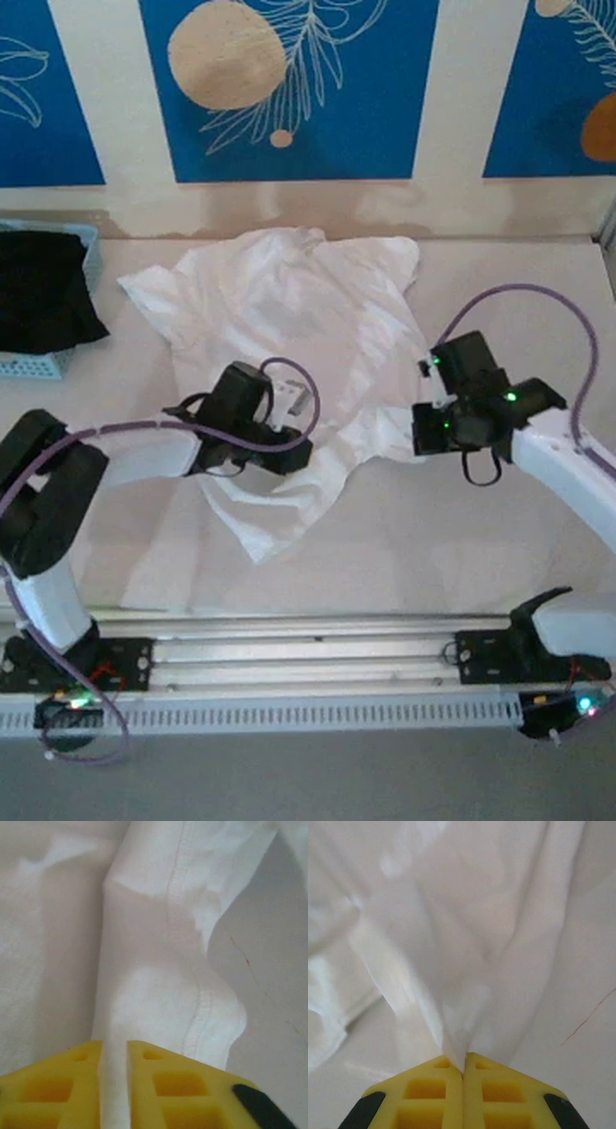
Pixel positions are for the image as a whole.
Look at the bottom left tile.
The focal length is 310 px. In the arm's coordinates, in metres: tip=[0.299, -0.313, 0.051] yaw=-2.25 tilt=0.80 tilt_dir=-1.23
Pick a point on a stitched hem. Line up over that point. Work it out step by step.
Stitched hem: at (178, 873)
Going straight down, the gripper lands at: (103, 1052)
Error right in the picture ≈ 0.039 m
Error up in the picture ≈ 0.073 m
Picture right, in the arm's axes = (cos(yaw), sin(yaw)) = (cos(-2.25), sin(-2.25)) = (-0.628, -0.778)
Picture up, in the arm's axes = (-sin(yaw), cos(yaw)) = (0.778, -0.628)
Move = error right × picture right + error up × picture up = 0.039 × (-0.628, -0.778) + 0.073 × (0.778, -0.628) = (0.032, -0.076) m
Target = tip + move = (0.299, -0.313) + (0.032, -0.076) = (0.331, -0.389) m
Length of the move = √(0.032² + (-0.076)²) = 0.082 m
Lined up already (within 0.02 m)? 0.082 ≥ 0.02, so no
